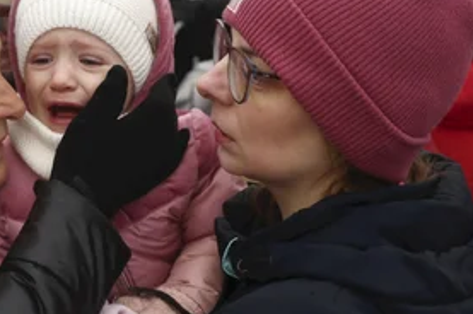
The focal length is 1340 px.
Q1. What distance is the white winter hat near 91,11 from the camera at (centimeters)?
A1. 163 cm.

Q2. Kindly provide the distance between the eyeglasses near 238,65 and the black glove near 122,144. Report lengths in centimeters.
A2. 16 cm.

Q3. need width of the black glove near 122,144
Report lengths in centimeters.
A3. 11 cm.

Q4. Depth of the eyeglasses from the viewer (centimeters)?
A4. 139 cm.

